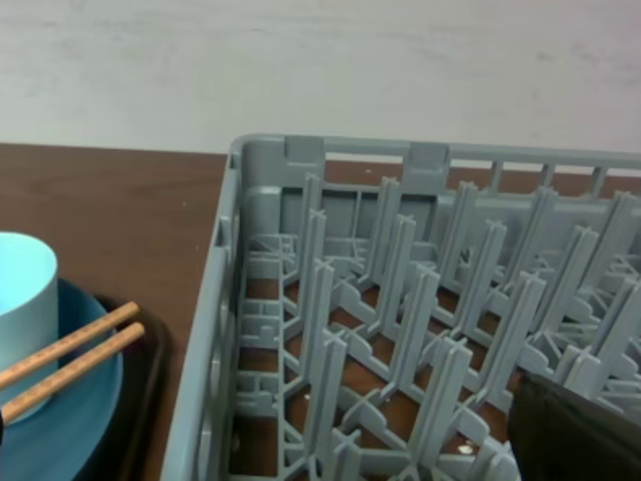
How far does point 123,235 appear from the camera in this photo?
432 millimetres

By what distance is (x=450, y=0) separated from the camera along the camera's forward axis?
526 mm

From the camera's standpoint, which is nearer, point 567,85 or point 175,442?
point 175,442

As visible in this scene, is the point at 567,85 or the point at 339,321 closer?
the point at 339,321

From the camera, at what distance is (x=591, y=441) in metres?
0.081

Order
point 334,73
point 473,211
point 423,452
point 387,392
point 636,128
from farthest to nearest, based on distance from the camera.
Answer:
point 636,128, point 334,73, point 473,211, point 387,392, point 423,452

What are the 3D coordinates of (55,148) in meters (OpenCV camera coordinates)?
(-0.305, -0.107, 0.568)

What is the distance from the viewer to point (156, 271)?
1.298 ft

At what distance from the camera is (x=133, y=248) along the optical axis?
417mm

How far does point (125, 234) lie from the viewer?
1.425 ft

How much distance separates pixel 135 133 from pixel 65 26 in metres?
0.131

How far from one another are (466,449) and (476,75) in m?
0.401

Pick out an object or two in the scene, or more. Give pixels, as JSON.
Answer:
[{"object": "dishwasher rack", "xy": [410, 266]}]

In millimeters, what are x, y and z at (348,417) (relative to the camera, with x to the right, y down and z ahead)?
(14, 92, 280)

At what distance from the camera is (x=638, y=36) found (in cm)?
55.7

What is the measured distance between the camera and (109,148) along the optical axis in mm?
578

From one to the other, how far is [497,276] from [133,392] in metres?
0.274

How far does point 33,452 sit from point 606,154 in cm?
42.5
